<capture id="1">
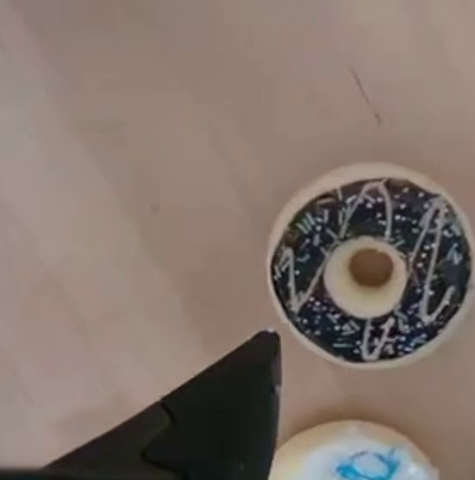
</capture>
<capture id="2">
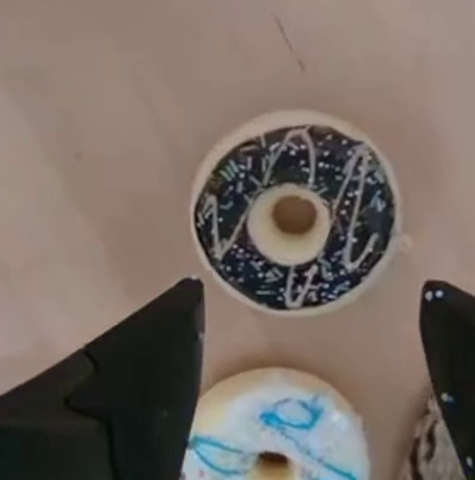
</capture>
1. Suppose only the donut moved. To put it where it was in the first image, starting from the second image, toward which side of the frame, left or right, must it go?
right
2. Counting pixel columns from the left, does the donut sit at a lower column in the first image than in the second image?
no
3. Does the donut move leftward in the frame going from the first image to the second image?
yes
